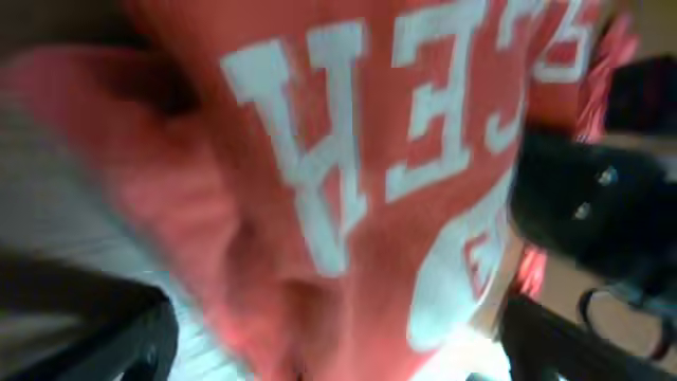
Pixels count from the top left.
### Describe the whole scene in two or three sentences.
A crumpled red cloth printed with white letters and a white shape fills the middle of a blurry close-up. Dark gripper parts show at the lower edges, and a black mechanical part sits on the right. A greyish surface is visible on the left, with a brownish area on the right.

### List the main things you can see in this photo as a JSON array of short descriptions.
["red fabric with white printing", "dark gripper parts at the edges", "black mechanical part with shiny spots on the right", "thin dark curved piece at the lower right", "greyish surface on the left"]

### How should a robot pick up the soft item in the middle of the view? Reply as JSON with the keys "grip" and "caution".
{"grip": "pinch a loose fold of the fabric between the fingers", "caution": "lift slowly so it doesn't slip or snag on the dark parts nearby"}

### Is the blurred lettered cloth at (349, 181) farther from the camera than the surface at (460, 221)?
no

